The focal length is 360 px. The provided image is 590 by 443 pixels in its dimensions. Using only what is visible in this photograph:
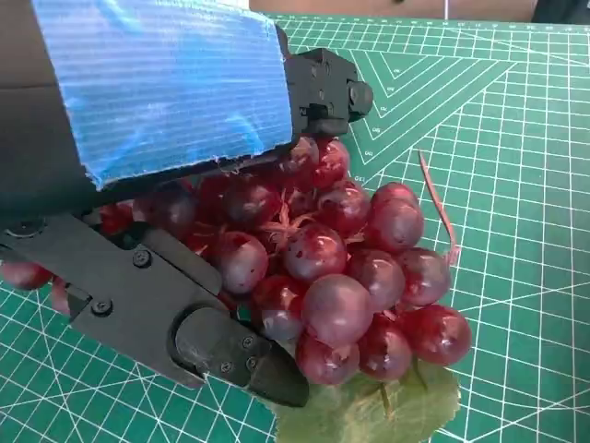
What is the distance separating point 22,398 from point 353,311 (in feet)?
0.431

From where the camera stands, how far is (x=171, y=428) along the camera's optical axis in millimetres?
120

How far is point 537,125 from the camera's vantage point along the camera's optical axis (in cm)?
17.1

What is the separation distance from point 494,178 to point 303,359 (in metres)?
0.118

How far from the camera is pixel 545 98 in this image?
0.591 feet

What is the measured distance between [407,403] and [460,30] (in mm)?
220

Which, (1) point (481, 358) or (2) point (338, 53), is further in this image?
(2) point (338, 53)

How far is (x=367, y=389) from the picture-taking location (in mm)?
106

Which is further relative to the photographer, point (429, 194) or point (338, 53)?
point (338, 53)

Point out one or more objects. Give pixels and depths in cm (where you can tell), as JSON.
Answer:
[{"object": "green mat", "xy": [516, 138], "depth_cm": 16.8}, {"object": "grapes", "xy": [341, 278]}]

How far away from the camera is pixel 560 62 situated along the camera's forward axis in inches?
7.61

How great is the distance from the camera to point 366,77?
0.689 ft

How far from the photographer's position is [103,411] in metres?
0.127

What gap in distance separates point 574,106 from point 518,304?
0.114 meters

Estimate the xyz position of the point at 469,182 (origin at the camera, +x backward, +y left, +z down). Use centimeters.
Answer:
(-15.8, -7.7, -1.8)

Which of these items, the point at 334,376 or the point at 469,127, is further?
the point at 469,127

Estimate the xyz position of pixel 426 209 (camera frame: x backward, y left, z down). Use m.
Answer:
(-0.153, -0.056, -0.006)

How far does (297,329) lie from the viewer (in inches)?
3.88
